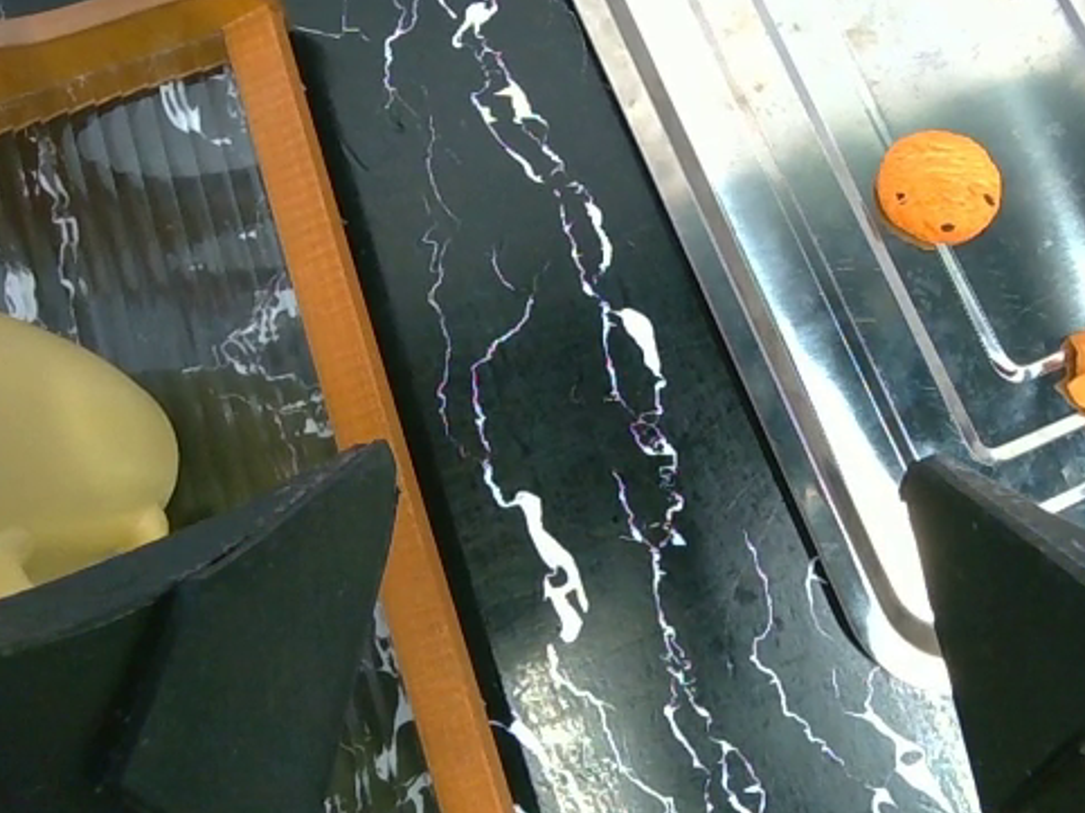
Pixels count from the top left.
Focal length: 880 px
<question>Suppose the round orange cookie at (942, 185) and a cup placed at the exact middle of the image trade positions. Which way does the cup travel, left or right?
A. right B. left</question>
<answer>A</answer>
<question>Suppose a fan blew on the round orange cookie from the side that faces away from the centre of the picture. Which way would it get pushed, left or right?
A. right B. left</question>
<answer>B</answer>
